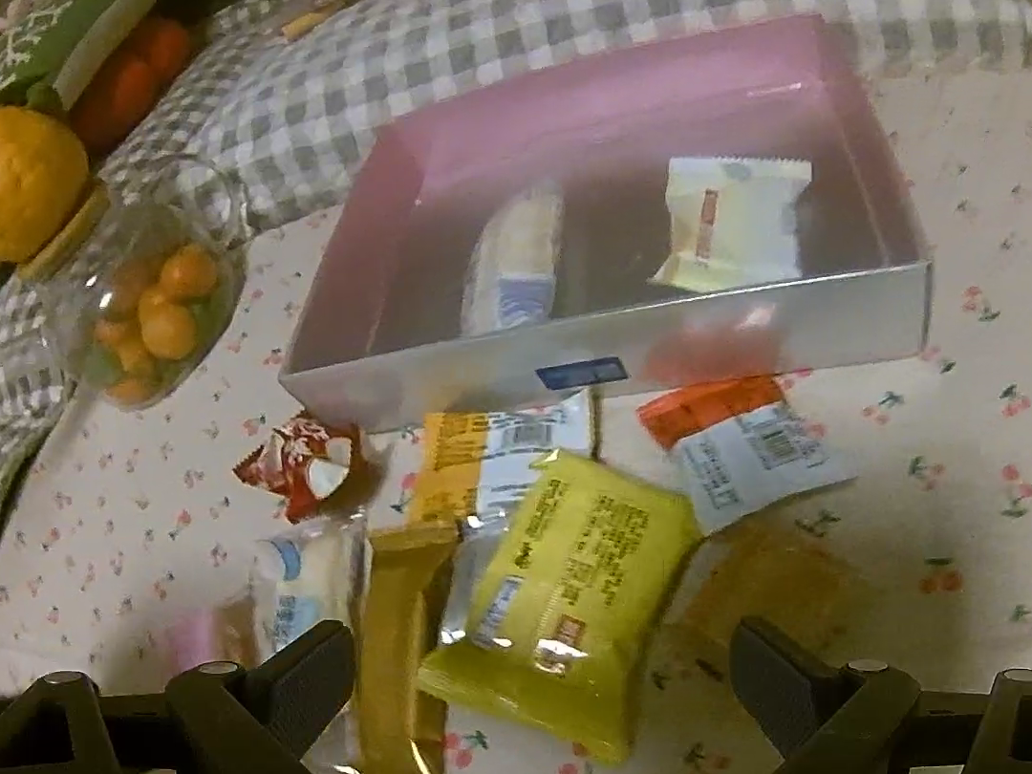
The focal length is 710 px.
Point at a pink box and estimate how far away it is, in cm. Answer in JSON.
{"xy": [877, 320], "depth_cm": 21.7}
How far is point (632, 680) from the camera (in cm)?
20.2
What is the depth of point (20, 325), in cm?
46.8
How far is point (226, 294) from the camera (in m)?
0.431
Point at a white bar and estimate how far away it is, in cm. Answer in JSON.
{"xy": [512, 258], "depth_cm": 29.5}
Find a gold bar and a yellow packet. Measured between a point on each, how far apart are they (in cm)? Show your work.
Gold bar: at (398, 651), depth: about 23.6 cm
Yellow packet: at (570, 602), depth: about 20.2 cm
Gap in the image plane: about 6.3 cm
Depth gap = 23.6 - 20.2 = 3.4 cm
Distance = sqrt(gap in the image plane^2 + depth gap^2) = sqrt(6.3^2 + 3.4^2) = 7.2 cm
